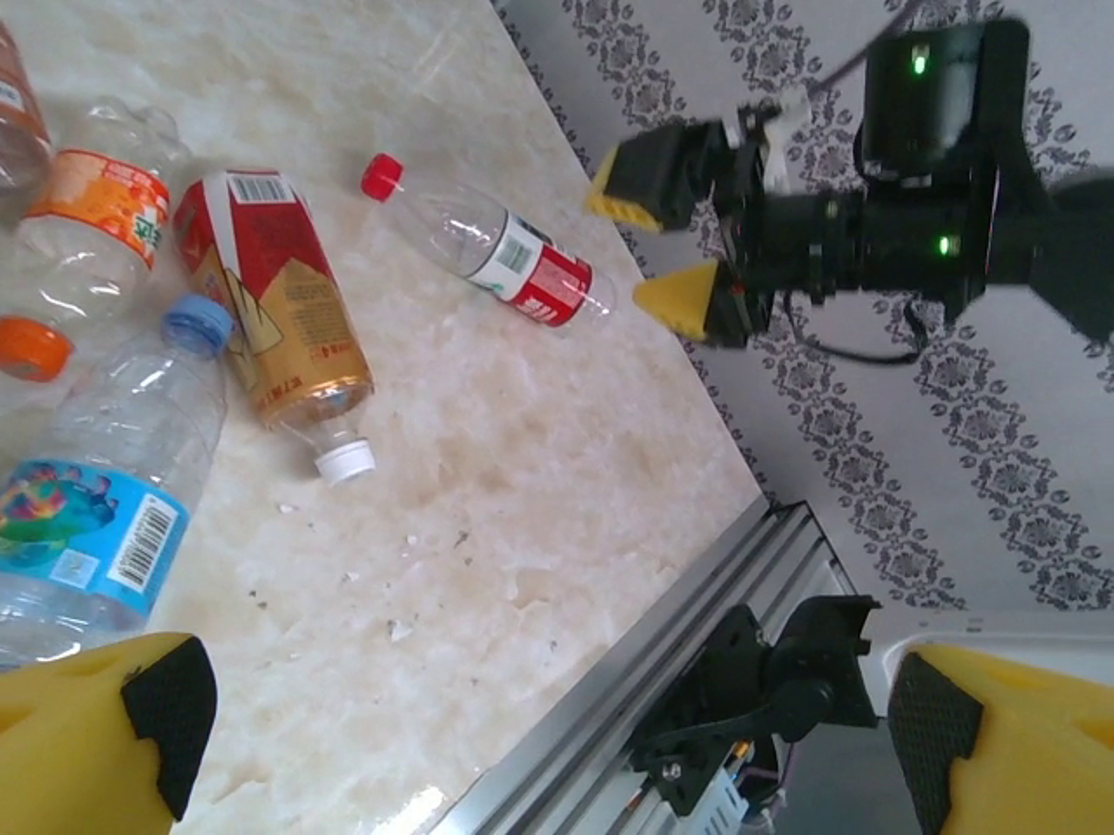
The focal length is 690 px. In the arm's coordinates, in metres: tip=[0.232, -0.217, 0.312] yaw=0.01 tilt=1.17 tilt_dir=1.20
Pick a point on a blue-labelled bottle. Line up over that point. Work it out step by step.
Blue-labelled bottle: pixel (98, 505)
Spot straight below the gripper: (81, 793)
Error right in the image ~ -0.039 m, ignoring height (the point only appears right of the landing spot because of the viewpoint)
Error up in the image ~ 0.093 m
Image right, in the arm's axes = (cos(yaw), sin(yaw)) = (cos(0.01), sin(0.01)) = (1.000, 0.010)
Image up, in the arm's axes = (-sin(yaw), cos(yaw)) = (-0.010, 1.000)
Move = error right * image right + error up * image up = -0.039 * (1.000, 0.010) + 0.093 * (-0.010, 1.000) = (-0.040, 0.093) m
Goal = tip + move = (0.232, -0.217) + (-0.040, 0.093) = (0.192, -0.124) m
Distance to move = sqrt((-0.040)**2 + 0.093**2) = 0.101 m
Lined up already (within 0.02 m)? 0.101 >= 0.02, so no
